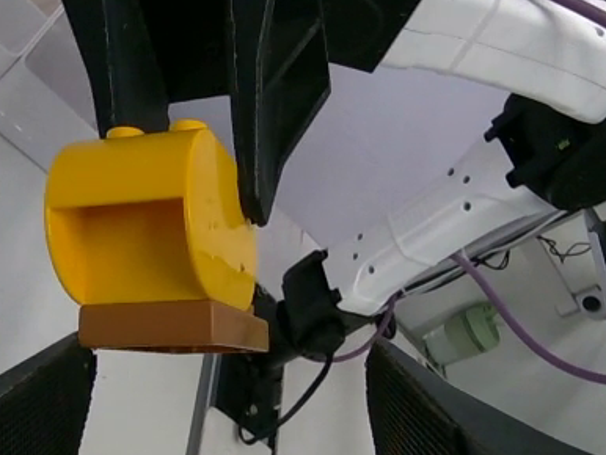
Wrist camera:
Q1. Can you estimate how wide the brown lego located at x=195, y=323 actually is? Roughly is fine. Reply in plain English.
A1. I'd say 0.01 meters.

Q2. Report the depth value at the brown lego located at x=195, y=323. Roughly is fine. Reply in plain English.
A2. I'd estimate 0.13 meters.

